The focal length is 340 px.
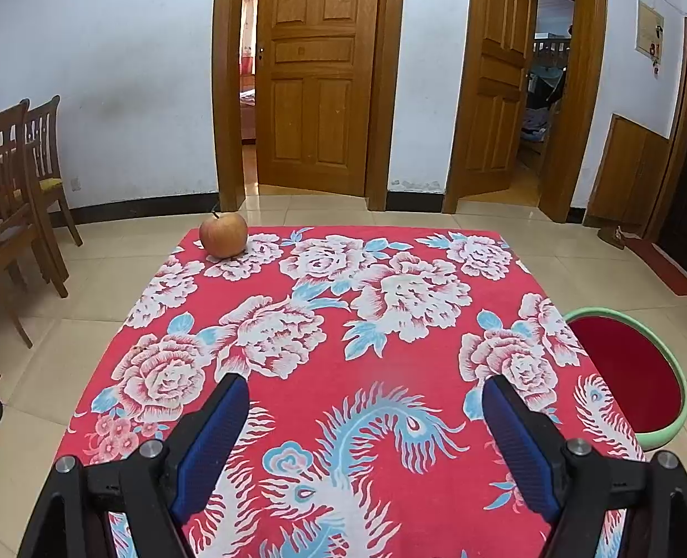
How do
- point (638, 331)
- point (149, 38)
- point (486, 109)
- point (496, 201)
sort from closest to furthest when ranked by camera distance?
point (638, 331), point (149, 38), point (486, 109), point (496, 201)

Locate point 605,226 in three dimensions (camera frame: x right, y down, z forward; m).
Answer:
(2.004, -0.420, 2.043)

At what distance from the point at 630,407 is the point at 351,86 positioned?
198.8 centimetres

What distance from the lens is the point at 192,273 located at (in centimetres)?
44.2

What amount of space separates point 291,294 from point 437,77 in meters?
1.676

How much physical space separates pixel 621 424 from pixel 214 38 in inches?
80.17

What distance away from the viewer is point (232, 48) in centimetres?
145.7

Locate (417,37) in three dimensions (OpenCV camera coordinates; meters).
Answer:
(0.355, -1.257, 1.419)

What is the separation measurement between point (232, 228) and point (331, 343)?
0.224 metres

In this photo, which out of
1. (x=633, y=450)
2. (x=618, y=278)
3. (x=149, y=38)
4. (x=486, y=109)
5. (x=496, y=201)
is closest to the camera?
(x=633, y=450)

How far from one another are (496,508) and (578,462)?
0.624 ft

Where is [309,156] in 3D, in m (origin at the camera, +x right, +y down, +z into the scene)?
(-0.227, -0.793, 2.110)

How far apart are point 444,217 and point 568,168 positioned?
997mm

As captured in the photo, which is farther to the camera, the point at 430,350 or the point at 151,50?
the point at 151,50

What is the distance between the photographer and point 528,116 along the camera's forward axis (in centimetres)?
345.0

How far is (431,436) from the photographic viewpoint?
9.92 inches

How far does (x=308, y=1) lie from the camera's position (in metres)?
1.548

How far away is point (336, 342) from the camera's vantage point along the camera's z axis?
0.344m

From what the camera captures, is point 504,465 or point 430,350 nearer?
point 504,465

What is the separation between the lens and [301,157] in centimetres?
213.0

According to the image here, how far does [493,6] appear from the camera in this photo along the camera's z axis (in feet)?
4.962

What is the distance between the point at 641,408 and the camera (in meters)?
0.354

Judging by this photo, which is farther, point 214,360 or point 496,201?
point 496,201
